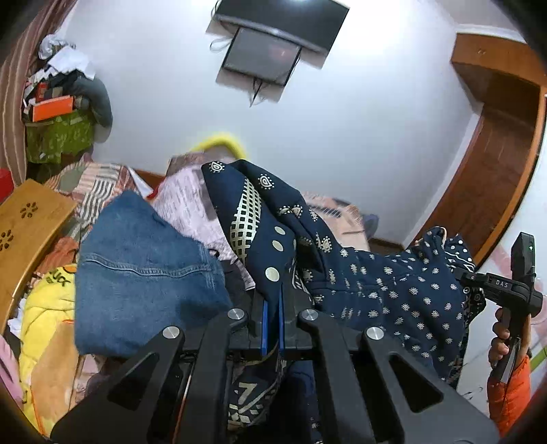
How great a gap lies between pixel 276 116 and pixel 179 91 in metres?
0.641

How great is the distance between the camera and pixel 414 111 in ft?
4.132

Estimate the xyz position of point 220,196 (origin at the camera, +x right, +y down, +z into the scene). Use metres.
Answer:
(-0.034, -0.015, 0.130)

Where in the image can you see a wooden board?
(24, 232)

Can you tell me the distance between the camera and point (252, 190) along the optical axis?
0.459ft

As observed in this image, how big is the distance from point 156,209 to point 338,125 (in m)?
1.290

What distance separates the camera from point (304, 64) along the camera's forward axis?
1028mm

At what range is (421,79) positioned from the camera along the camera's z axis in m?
1.089

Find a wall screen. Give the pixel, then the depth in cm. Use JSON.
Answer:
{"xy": [263, 58], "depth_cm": 92.9}

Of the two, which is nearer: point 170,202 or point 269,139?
point 170,202

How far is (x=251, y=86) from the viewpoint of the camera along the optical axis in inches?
42.69

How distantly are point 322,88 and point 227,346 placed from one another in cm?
143.9

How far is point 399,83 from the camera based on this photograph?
3.682ft

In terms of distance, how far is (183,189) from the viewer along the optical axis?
492 millimetres

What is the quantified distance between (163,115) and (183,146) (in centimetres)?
25.3

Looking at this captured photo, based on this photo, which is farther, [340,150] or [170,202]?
[340,150]

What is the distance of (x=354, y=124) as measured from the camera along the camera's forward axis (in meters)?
1.303

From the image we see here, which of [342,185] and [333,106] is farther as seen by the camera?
[342,185]

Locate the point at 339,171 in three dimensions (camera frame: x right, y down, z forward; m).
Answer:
(0.495, -0.374, 1.519)
